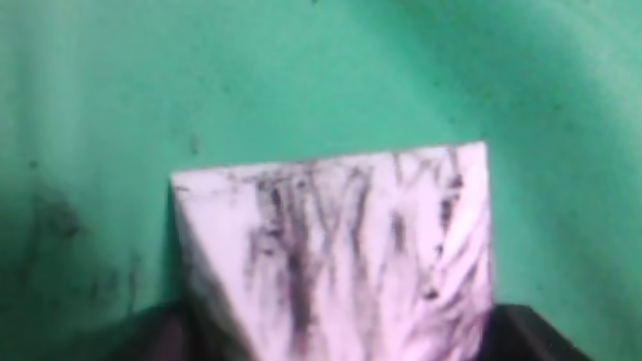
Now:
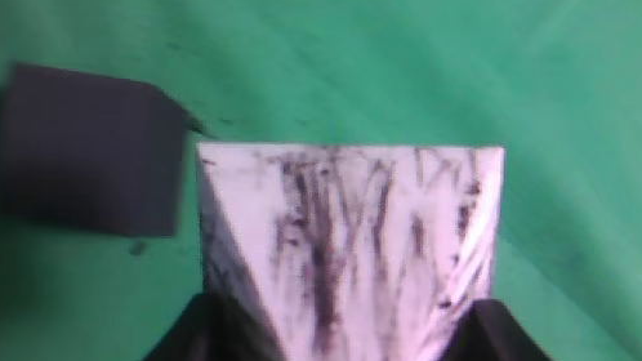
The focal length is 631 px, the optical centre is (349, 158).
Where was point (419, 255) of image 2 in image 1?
moved
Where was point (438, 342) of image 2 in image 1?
moved
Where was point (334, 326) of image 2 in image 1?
moved
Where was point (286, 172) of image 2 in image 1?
moved
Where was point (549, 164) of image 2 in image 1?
out of view
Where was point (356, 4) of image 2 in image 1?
out of view
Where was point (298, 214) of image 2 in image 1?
moved
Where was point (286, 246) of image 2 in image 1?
moved
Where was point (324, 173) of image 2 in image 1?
moved
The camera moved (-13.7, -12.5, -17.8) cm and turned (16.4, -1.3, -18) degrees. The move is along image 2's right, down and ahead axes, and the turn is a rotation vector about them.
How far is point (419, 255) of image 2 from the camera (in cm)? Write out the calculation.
In image 1: it moved, so can't triangulate
Depth ≈ 10.3 cm
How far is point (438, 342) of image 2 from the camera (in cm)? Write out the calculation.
In image 1: it moved, so can't triangulate
Depth ≈ 10.0 cm
